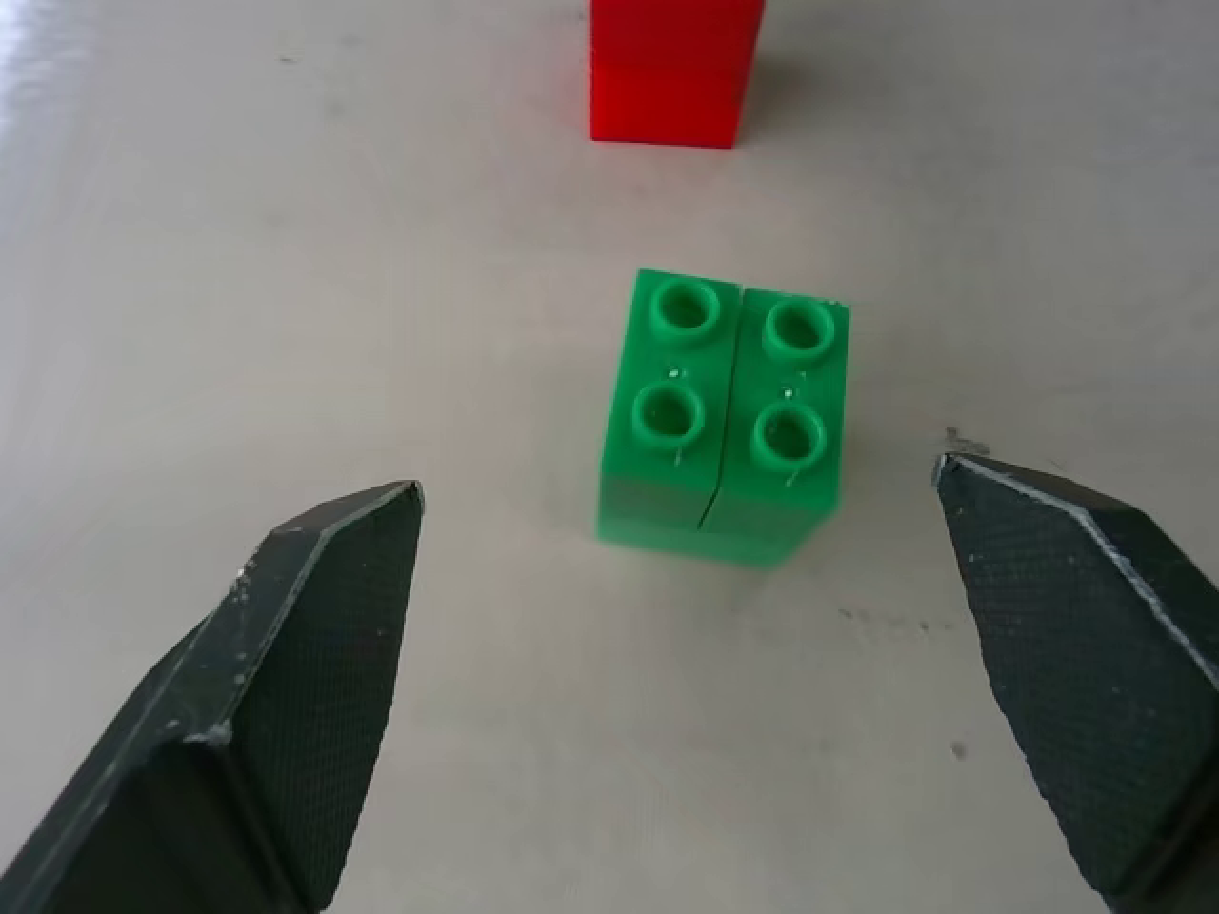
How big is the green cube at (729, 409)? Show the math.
True size ≈ 4.2 cm
Edge pixels: (708, 557), (747, 291)
Size in pixels = √((747 - 708)² + (557 - 291)²) = 269 px
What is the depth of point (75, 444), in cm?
12.8
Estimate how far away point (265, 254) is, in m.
0.14
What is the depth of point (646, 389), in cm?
10.1
